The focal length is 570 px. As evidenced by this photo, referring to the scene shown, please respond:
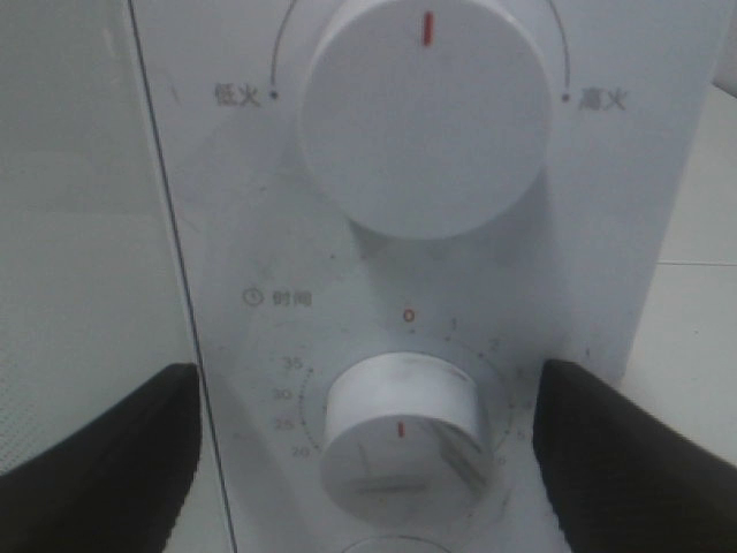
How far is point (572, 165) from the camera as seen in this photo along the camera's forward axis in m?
0.101

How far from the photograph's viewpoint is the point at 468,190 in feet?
0.284

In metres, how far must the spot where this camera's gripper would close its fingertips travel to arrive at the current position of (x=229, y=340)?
0.033

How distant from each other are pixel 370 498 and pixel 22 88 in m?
0.104

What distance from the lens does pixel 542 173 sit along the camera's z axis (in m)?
0.102

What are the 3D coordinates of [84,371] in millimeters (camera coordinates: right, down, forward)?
(-66, 27, 134)

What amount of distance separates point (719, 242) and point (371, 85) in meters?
0.441

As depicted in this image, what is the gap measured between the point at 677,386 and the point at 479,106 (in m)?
0.279

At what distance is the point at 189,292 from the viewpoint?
0.394 ft

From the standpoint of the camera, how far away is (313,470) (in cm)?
14.6

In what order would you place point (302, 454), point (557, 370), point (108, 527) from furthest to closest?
point (302, 454), point (557, 370), point (108, 527)

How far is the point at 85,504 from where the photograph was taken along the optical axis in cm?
7.3

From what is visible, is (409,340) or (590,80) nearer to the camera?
(590,80)

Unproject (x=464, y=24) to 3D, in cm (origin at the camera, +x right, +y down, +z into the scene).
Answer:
(1.3, -3.0, 7.5)

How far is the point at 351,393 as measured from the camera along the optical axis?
12.1 cm

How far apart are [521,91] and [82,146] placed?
77 mm

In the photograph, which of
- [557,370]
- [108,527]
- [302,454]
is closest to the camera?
[108,527]

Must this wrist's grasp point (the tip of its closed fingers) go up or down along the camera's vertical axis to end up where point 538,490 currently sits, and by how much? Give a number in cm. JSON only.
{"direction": "down", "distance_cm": 2.8}

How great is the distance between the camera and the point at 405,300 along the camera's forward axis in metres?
0.117

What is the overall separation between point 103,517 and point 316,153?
58 millimetres

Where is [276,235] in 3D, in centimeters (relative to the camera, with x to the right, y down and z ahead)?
(-1.8, -0.4, 11.1)

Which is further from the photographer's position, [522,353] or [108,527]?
[522,353]

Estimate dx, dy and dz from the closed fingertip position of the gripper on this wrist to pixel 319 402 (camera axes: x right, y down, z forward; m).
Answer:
(-0.011, 0.003, 0.013)

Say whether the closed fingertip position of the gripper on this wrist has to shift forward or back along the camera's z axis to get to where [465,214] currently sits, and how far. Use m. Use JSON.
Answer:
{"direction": "back", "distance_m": 0.031}

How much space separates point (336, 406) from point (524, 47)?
0.264ft

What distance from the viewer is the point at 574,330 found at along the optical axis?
0.391 ft
